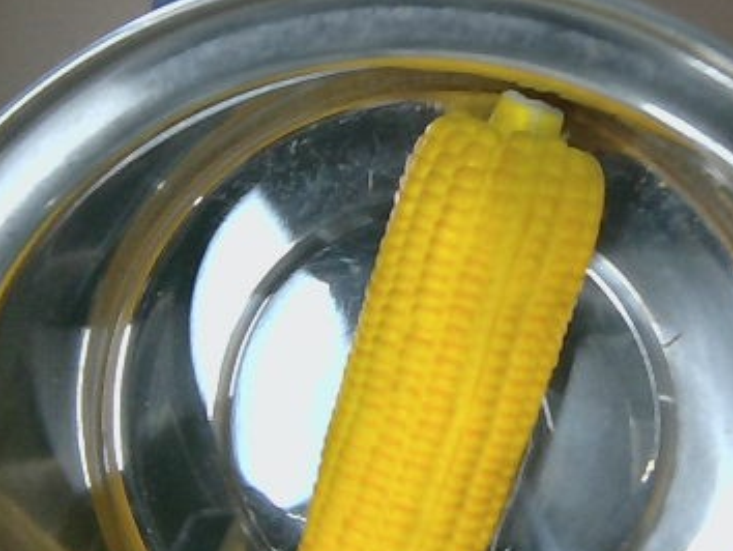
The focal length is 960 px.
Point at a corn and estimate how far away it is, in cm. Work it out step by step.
Pixel: (489, 237)
Edges: (347, 368), (533, 428)
Size in pixels = sqrt((533 - 347)**2 + (428 - 368)**2) = 195 px
Physical size ~ 4.7 cm
Depth = focal length * physical size / size in pixels = 960 * 4.7 / 195 = 23.1 cm
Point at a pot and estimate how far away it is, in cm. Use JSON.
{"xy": [98, 351], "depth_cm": 25.1}
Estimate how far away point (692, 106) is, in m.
0.184
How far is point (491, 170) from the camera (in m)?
0.218
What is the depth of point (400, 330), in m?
0.225
